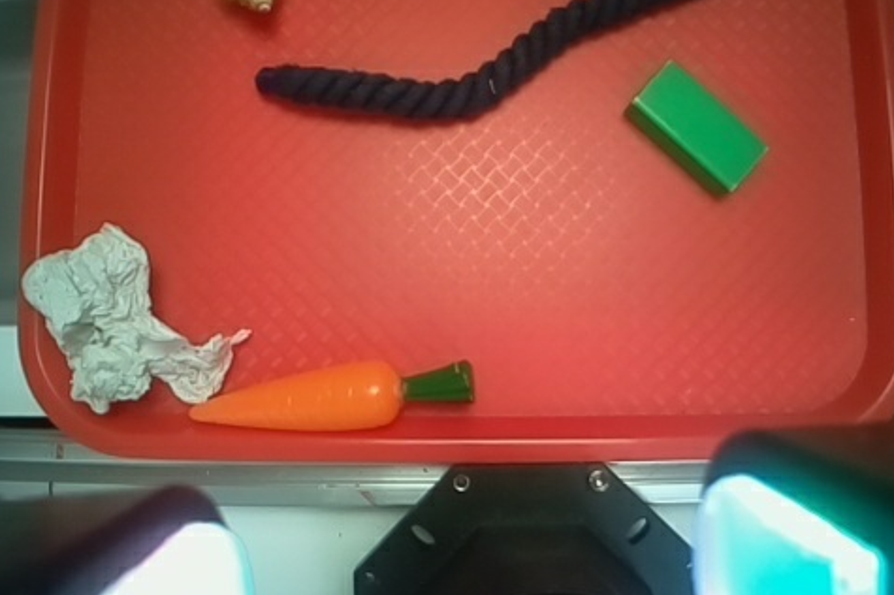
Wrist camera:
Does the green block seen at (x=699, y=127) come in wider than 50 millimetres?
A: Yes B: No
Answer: B
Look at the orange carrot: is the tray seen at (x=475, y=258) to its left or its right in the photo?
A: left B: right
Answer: B
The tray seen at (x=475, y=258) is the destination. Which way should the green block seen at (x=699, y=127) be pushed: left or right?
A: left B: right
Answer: A
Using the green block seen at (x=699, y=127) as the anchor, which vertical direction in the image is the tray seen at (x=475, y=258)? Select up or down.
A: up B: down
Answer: B
